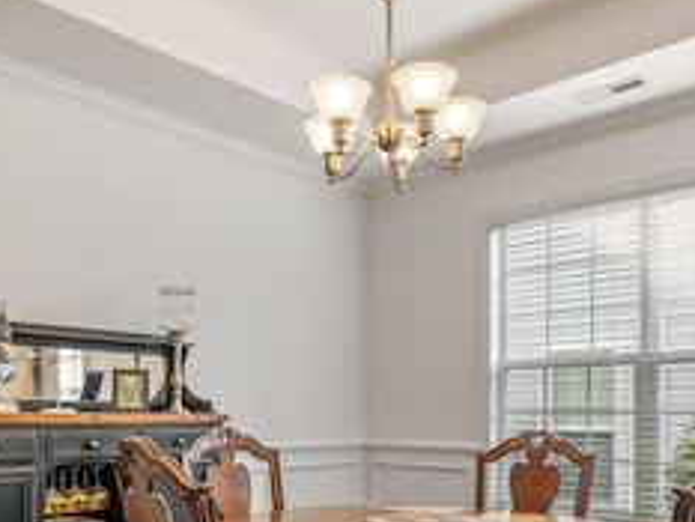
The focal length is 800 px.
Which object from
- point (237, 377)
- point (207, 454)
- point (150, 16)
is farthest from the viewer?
point (237, 377)

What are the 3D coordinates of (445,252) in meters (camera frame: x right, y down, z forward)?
(0.60, -0.01, 5.08)

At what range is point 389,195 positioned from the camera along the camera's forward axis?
214 inches

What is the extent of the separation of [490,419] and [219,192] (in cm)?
203

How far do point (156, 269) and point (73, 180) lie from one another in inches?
23.6

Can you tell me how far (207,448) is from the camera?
297 centimetres

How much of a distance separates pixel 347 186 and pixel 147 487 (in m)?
3.76

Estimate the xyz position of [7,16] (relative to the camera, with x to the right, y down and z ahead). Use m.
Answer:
(-1.34, -0.92, 3.31)

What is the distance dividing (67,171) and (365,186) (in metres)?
2.13

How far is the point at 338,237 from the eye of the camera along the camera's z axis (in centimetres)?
529

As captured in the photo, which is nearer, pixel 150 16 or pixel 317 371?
pixel 150 16

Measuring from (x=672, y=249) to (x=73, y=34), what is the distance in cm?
298

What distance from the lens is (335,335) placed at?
5140 millimetres

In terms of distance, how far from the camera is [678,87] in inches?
159

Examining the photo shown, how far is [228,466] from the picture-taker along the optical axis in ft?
9.99

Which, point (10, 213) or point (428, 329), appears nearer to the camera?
point (10, 213)

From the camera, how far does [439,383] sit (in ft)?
16.2

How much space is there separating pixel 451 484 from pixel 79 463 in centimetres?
241

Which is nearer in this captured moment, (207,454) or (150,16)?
(207,454)

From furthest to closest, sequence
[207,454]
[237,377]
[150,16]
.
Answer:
[237,377] > [150,16] > [207,454]

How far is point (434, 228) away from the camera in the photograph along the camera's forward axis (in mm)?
5160

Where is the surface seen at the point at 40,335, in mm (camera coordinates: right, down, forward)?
(-1325, 337, 3386)

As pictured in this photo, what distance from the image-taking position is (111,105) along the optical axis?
410 centimetres
